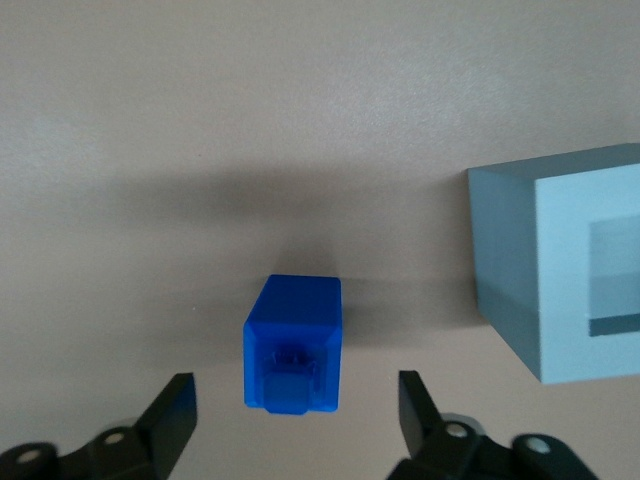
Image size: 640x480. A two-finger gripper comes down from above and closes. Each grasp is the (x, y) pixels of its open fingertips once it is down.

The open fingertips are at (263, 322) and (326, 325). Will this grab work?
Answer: No

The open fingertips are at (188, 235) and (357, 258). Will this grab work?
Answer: No

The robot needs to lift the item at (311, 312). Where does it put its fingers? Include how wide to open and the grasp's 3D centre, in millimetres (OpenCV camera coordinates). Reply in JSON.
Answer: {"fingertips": [[226, 346], [362, 354]], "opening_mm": 68, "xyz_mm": [-15, 55, 192]}

